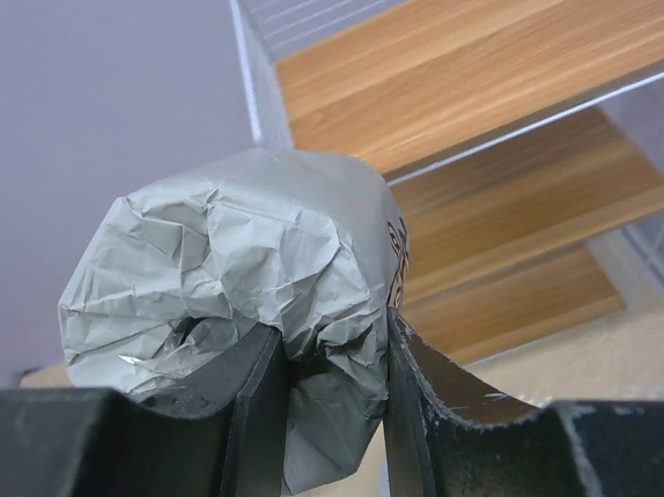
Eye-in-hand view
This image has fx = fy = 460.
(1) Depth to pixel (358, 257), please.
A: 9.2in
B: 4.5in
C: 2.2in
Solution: B
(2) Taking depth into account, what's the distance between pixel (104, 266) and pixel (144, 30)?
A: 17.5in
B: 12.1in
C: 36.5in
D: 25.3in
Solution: A
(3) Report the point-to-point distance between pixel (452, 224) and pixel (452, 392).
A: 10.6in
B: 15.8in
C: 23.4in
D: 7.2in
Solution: B
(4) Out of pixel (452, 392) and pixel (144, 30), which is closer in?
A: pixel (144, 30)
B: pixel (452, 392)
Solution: B
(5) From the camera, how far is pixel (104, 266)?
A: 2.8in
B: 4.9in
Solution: B
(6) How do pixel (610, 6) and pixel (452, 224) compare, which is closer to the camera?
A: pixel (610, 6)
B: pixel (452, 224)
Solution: A
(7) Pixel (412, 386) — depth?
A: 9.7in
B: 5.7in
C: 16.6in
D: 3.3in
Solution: D
